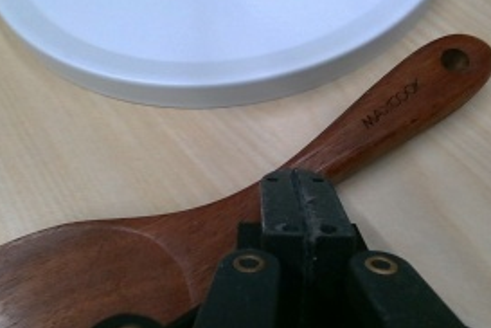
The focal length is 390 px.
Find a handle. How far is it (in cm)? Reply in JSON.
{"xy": [432, 83], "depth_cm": 12.6}
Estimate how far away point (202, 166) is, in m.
0.131
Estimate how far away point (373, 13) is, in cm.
14.4
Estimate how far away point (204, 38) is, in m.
0.144
